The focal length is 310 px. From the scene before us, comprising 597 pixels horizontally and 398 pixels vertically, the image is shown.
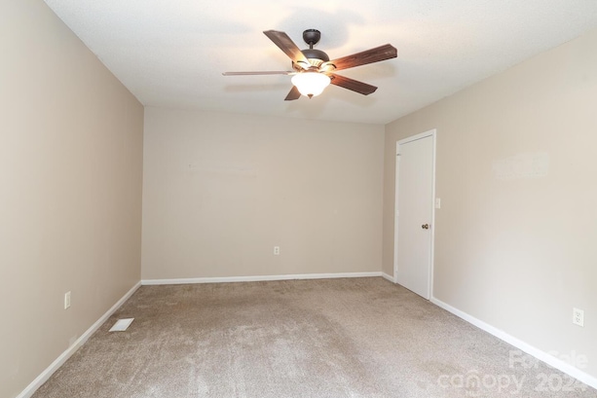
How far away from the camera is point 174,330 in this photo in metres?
2.78

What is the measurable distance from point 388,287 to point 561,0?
135 inches

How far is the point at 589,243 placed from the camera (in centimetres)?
209

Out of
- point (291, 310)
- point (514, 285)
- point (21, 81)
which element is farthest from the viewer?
point (291, 310)

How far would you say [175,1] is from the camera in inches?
73.6

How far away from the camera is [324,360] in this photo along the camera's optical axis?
2.30 metres

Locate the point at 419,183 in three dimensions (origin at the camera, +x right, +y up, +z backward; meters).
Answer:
(1.55, 0.20, -3.97)

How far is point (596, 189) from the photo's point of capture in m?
2.06

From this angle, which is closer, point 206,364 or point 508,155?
point 206,364

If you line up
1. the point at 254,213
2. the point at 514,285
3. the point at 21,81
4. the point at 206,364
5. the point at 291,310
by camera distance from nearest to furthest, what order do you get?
the point at 21,81 < the point at 206,364 < the point at 514,285 < the point at 291,310 < the point at 254,213

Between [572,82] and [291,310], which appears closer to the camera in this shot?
[572,82]

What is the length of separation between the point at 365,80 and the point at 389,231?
246 centimetres

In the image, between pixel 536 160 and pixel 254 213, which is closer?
pixel 536 160

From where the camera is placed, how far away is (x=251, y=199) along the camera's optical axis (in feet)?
14.6

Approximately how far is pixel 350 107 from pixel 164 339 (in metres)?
3.28

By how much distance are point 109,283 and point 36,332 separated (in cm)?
117

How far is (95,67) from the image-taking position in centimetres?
265

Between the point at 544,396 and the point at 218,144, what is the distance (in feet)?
13.5

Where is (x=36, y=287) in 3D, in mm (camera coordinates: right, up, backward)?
(-1613, -546, -1896)

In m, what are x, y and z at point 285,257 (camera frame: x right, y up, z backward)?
(-0.19, -0.87, -4.59)

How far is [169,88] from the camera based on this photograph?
3.37 meters

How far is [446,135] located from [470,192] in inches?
29.3

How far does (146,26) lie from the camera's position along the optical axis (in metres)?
2.15
